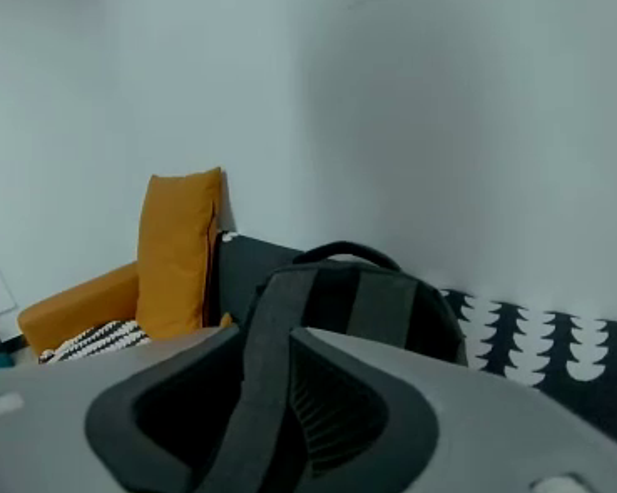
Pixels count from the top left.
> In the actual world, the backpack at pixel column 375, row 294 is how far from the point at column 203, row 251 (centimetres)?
~40.7 centimeters
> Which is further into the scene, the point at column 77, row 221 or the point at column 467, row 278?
The point at column 77, row 221
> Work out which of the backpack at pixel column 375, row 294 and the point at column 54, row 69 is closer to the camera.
The backpack at pixel column 375, row 294
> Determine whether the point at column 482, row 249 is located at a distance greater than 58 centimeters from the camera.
Nope
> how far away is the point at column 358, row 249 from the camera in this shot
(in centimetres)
~38.4 centimeters
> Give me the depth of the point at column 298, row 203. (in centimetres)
~43.3 centimeters
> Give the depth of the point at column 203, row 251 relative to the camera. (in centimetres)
~53.7 centimeters
